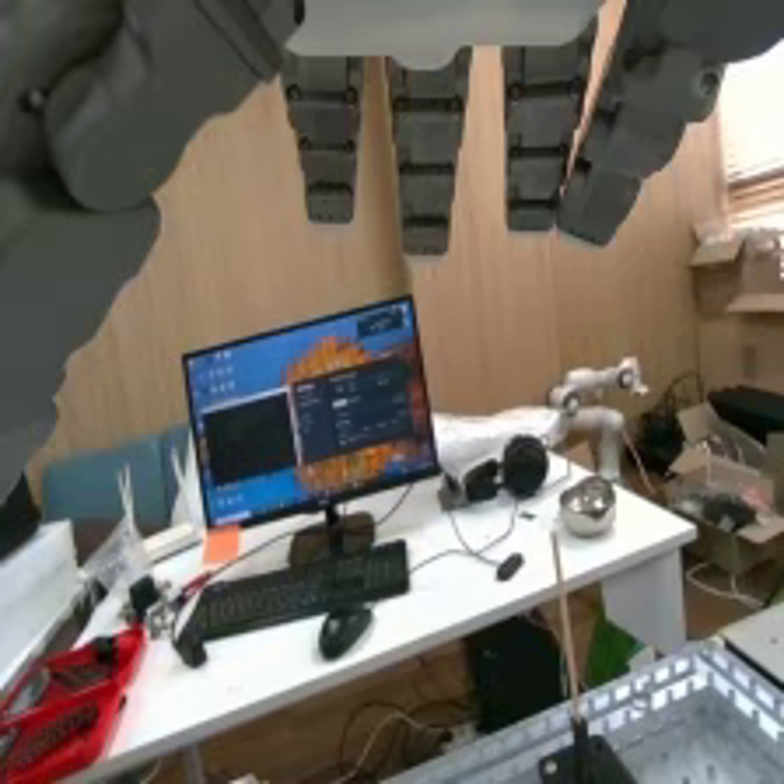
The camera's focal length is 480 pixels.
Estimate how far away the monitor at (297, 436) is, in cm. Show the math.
Real size ≈ 54.0 cm
Edge pixels: (196, 452), (428, 417)
Size in the image = sqrt((428 - 196)^2 + (452 - 417)^2) = 235 px
Depth = focal length * real size / size in the image = 480 * 54.0 / 235 = 110.3 cm
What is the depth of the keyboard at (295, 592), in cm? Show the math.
Real size ≈ 44.0 cm
Edge pixels: (191, 616), (406, 567)
Size in the image = sqrt((406 - 191)^2 + (616 - 567)^2) = 221 px
Depth = focal length * real size / size in the image = 480 * 44.0 / 221 = 95.6 cm
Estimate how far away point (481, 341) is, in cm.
277.4
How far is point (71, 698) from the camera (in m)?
0.787
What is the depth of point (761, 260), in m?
2.763
